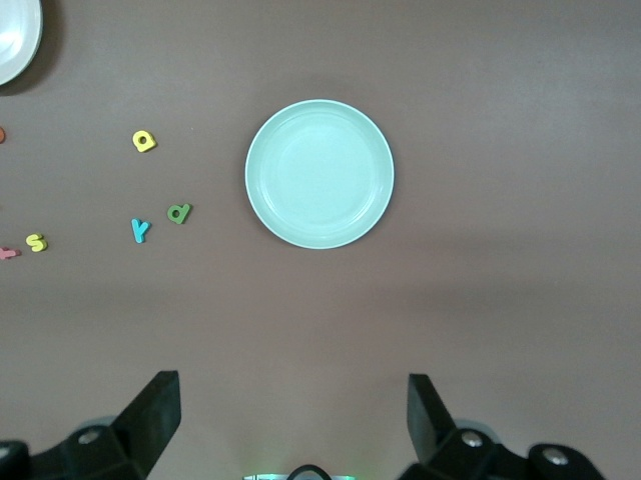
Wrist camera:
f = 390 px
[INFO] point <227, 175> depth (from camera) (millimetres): 540
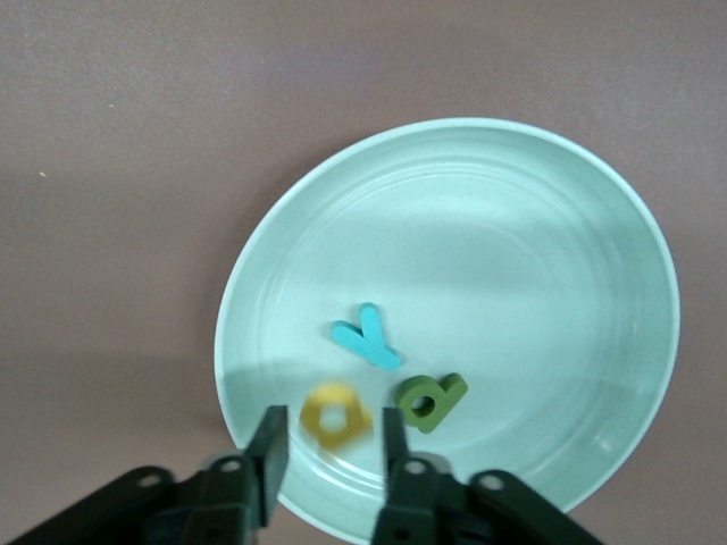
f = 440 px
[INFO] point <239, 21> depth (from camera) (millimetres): 169
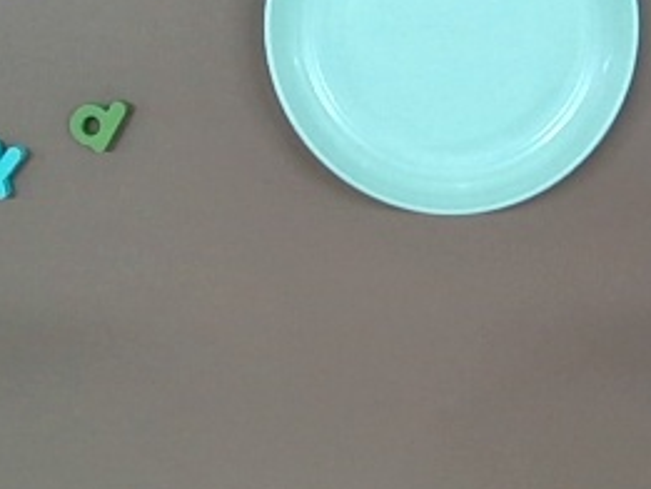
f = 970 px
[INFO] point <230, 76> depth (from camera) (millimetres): 552
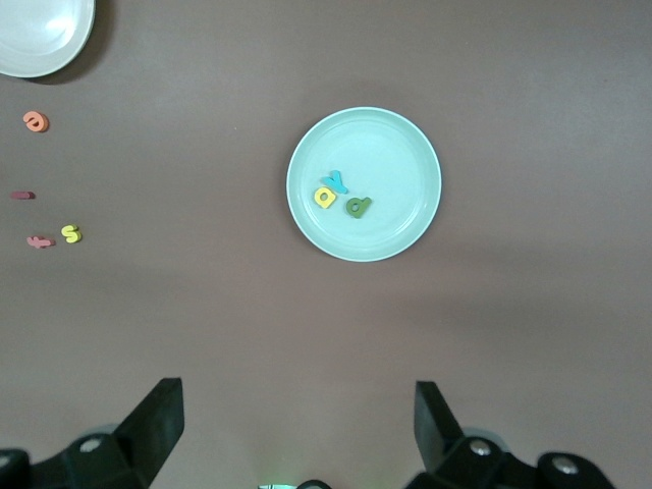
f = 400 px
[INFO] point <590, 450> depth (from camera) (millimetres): 621
